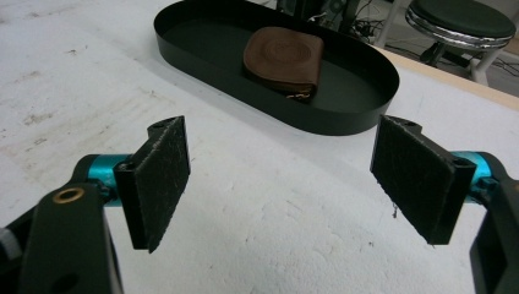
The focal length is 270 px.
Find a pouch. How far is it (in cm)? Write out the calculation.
Pixel: (282, 58)
Endpoints: (244, 51), (319, 71)
Span in pixels = sqrt((319 - 244)^2 + (71 - 51)^2) = 78 px
Real span: about 8.3 cm
Depth = focal length * real span / span in pixels = 270 * 8.3 / 78 = 28.7 cm
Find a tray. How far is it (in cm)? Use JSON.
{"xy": [342, 119], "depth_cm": 23.4}
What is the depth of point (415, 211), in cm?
8.6
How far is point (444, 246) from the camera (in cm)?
18.6
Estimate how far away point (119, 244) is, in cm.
16.8
